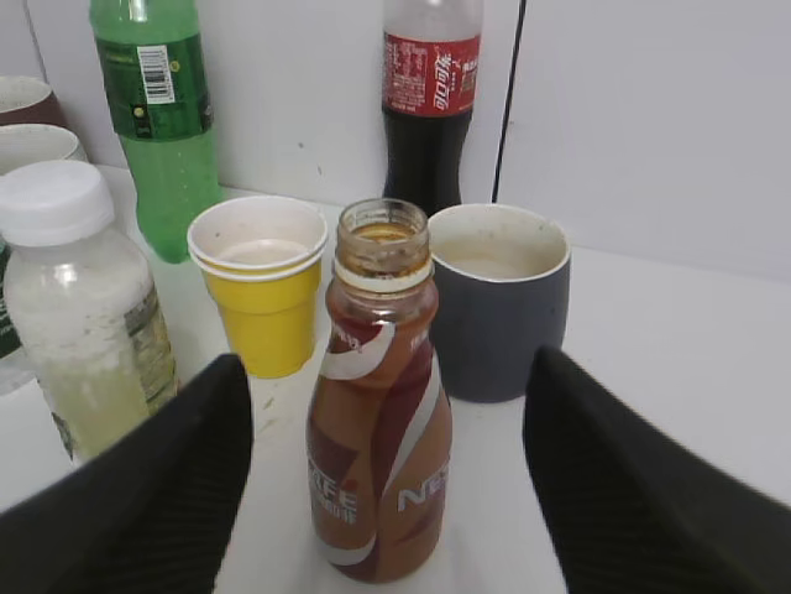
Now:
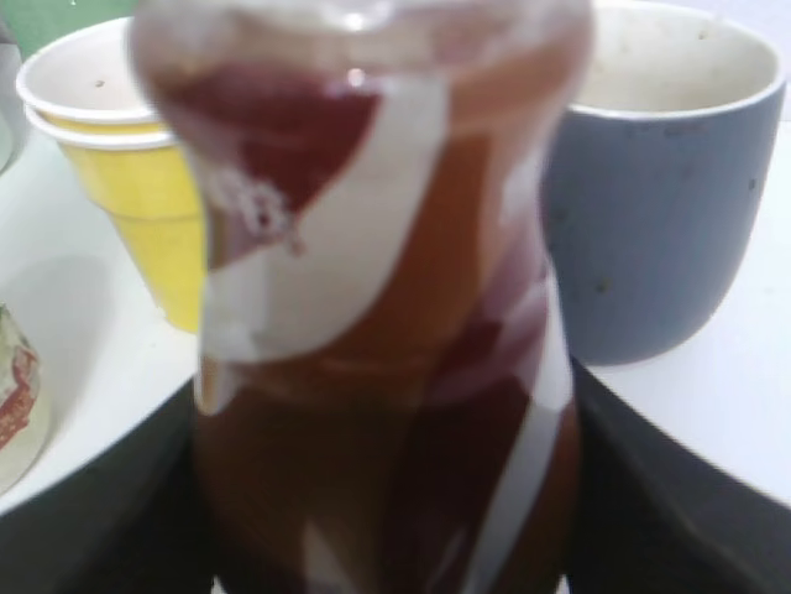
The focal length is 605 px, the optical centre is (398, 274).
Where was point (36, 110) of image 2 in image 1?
[198, 257]
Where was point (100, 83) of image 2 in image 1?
[217, 234]
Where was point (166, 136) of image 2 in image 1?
[266, 275]
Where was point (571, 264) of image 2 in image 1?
[466, 346]
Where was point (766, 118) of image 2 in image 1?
[556, 280]
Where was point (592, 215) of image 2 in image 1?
[474, 323]
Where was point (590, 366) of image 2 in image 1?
[481, 403]
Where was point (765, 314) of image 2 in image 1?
hidden
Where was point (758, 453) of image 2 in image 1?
hidden
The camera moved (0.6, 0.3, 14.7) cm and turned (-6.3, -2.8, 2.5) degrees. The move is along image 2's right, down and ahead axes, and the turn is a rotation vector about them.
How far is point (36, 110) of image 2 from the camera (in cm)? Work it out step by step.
Same point in image 1: (198, 257)
Lens distortion: small
With the camera's turn undone = (198, 257) rotated by (6.3, 2.8, -2.5) degrees = (227, 199)
Disparity in x = 227 - 36 = 191 px
Pixels from centre = 227 - 398 = -171 px
Depth = (focal length * move right - pixels from centre * move ahead) / disparity = (605 * 0.6 - (-171) * 14.7) / 191 = (363 - (-2513.7)) / 191 = 2876.7 / 191 = 15.1 cm
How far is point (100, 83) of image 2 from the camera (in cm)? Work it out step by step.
Same point in image 1: (217, 234)
Lens distortion: small
With the camera's turn undone = (217, 234) rotated by (6.3, 2.8, -2.5) degrees = (244, 175)
Disparity in x = 244 - 100 = 144 px
Pixels from centre = 244 - 398 = -154 px
Depth = (focal length * move right - pixels from centre * move ahead) / disparity = (605 * 0.6 - (-154) * 14.7) / 144 = (363 - (-2263.8)) / 144 = 2626.8 / 144 = 18.2 cm
